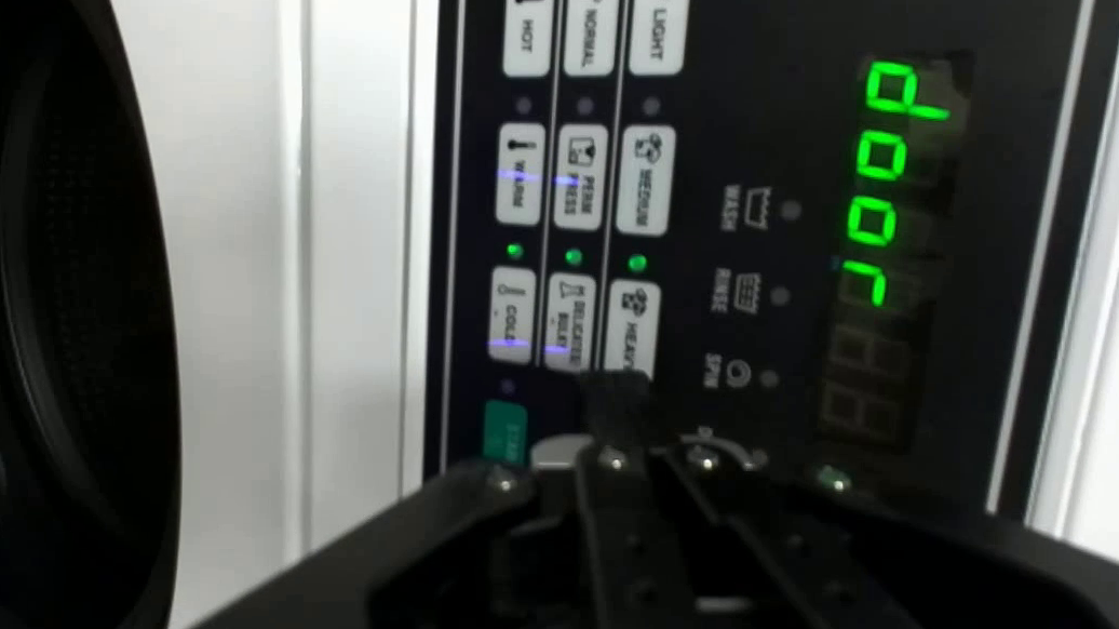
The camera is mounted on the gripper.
Input: To put a marker next to the green START button seen at (504, 415) on the side farthest from the display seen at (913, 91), should it go on the left or right of the green START button seen at (504, 415) in the photo?
Output: left
Input: If x-coordinates increased from the right edge toward the left edge, would the green START button seen at (504, 415) have a lower x-coordinate than the display?
Output: no
